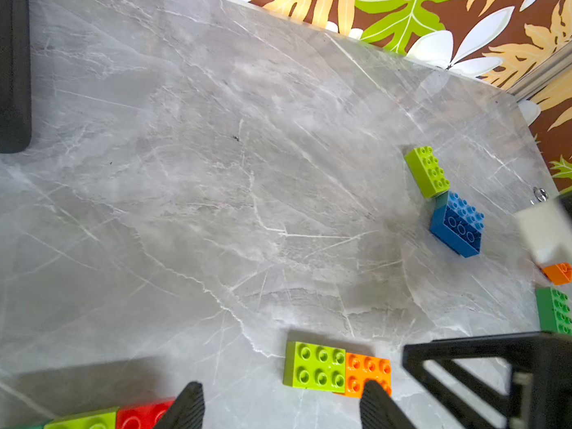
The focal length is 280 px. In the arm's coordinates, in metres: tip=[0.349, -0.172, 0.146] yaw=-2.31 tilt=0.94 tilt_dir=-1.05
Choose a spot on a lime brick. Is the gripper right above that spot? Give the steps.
Lime brick: at (315, 365)
Spot straight below the gripper: (214, 383)
Offset right in the image ~ 0.076 m
Offset up in the image ~ 0.011 m
Image right, in the arm's axes = (cos(yaw), sin(yaw)) = (cos(-2.31), sin(-2.31)) = (-0.674, -0.739)
Image up, in the arm's axes = (-sin(yaw), cos(yaw)) = (0.739, -0.674)
Move = offset right * image right + offset up * image up = 0.076 * (-0.674, -0.739) + 0.011 * (0.739, -0.674) = (-0.043, -0.064) m
Goal = tip + move = (0.349, -0.172) + (-0.043, -0.064) = (0.306, -0.236) m
Length of the move = sqrt((-0.043)**2 + (-0.064)**2) = 0.077 m
Lined up (within 0.02 m)? 0.077 >= 0.02, so no
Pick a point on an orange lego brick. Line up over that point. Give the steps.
Orange lego brick: at (364, 366)
Spot straight below the gripper: (214, 383)
Offset right in the image ~ 0.124 m
Offset up in the image ~ 0.011 m
Image right, in the arm's axes = (cos(yaw), sin(yaw)) = (cos(-2.31), sin(-2.31)) = (-0.674, -0.739)
Image up, in the arm's axes = (-sin(yaw), cos(yaw)) = (0.739, -0.674)
Move = offset right * image right + offset up * image up = 0.124 * (-0.674, -0.739) + 0.011 * (0.739, -0.674) = (-0.075, -0.099) m
Goal = tip + move = (0.349, -0.172) + (-0.075, -0.099) = (0.274, -0.271) m
Length of the move = sqrt((-0.075)**2 + (-0.099)**2) = 0.124 m
Lined up already (within 0.02 m)? 0.124 >= 0.02, so no
